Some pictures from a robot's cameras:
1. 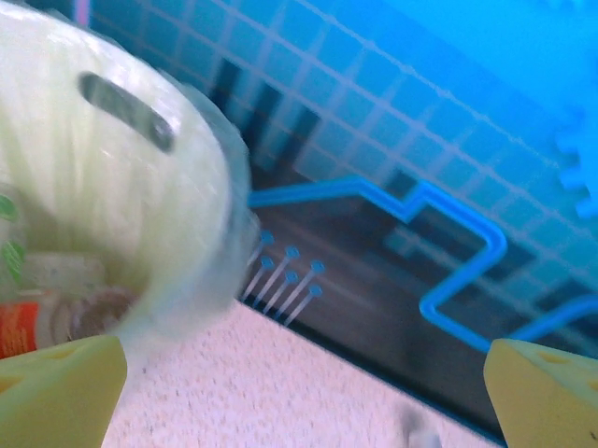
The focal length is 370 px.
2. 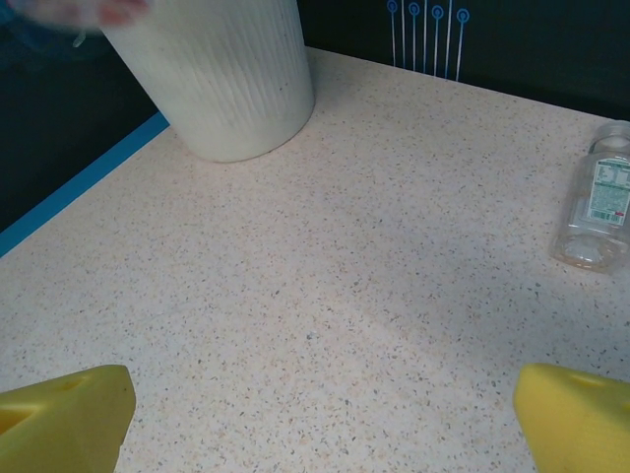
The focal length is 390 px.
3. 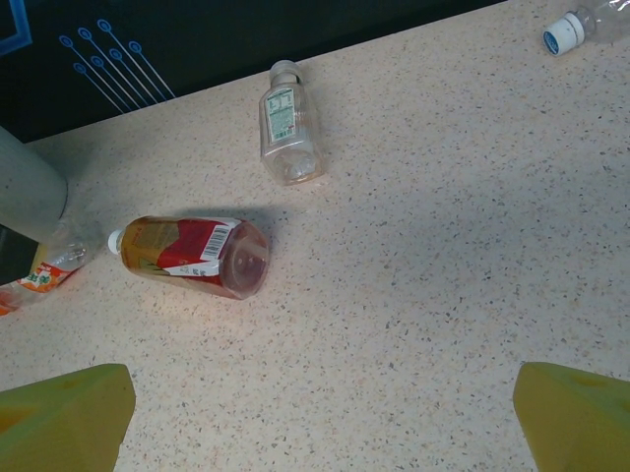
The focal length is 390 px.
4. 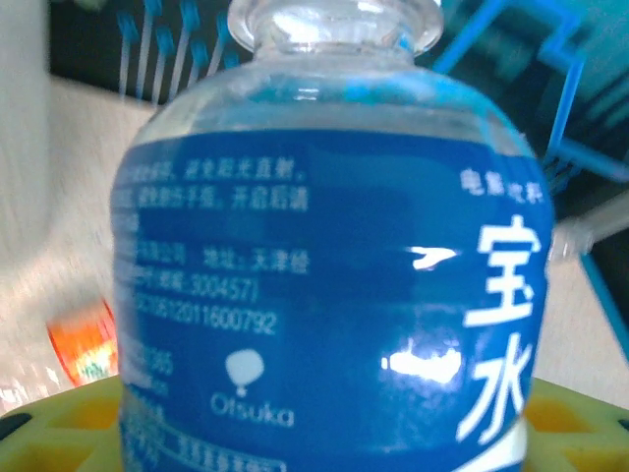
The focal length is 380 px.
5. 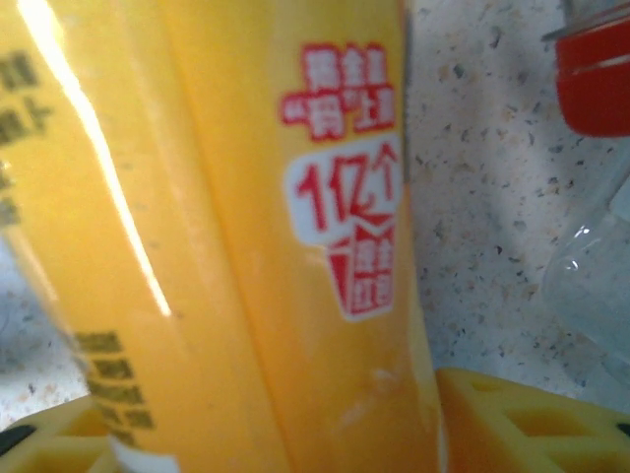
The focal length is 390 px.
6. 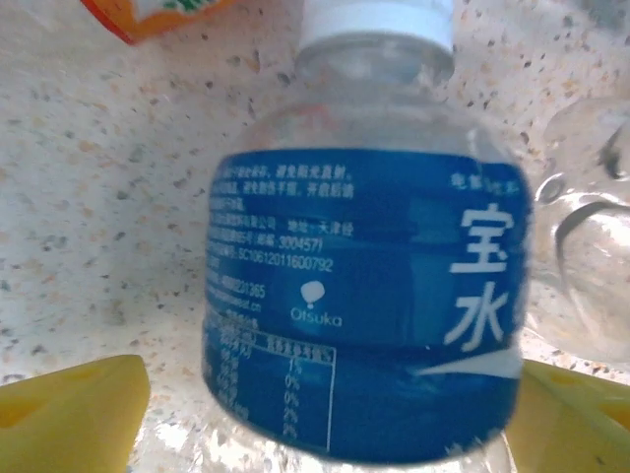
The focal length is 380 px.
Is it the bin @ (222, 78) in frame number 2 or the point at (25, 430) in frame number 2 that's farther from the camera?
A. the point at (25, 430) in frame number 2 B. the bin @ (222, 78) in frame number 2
B

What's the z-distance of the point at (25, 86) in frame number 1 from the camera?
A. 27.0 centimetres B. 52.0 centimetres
A

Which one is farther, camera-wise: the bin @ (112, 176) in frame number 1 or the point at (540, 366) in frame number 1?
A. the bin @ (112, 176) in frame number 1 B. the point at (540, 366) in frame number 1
A

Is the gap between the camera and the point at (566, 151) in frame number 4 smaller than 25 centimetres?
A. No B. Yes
A

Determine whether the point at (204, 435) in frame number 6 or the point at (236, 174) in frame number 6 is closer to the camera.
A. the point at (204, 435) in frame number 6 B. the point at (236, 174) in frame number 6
B

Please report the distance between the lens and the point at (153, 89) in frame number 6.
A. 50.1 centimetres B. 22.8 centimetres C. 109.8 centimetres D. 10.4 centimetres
D

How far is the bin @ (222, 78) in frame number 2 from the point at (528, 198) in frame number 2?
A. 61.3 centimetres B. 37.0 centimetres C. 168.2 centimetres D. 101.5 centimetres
B

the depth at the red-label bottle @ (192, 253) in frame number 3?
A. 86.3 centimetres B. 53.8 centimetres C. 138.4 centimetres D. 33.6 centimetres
D

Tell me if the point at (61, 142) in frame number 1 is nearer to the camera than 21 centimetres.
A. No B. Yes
A

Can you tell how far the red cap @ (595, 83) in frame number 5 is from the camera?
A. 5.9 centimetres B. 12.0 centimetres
A

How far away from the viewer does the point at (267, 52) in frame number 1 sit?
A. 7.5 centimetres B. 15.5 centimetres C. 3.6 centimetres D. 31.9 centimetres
D

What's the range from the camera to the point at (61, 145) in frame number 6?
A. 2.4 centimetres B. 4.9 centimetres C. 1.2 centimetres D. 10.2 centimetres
D

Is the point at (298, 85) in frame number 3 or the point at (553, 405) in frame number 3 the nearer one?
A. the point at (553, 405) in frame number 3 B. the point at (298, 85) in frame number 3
A

